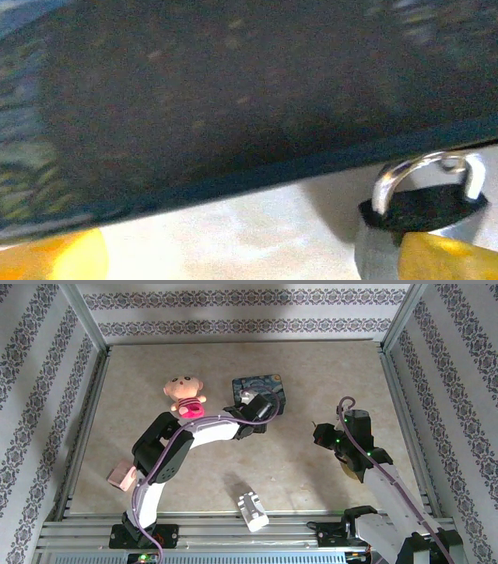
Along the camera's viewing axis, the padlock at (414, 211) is 9 cm out.
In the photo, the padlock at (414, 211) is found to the right of the gripper.
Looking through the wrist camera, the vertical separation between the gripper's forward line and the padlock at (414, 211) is 1 cm up.
